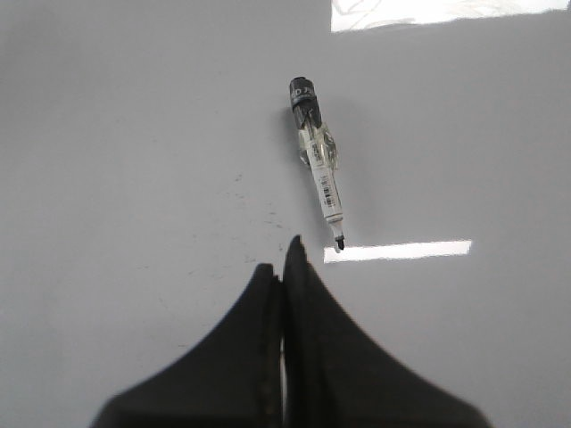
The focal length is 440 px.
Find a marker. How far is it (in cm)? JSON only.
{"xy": [318, 149], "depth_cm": 31.8}
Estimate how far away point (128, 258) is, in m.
0.342
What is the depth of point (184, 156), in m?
0.357
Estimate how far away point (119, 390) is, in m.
0.324
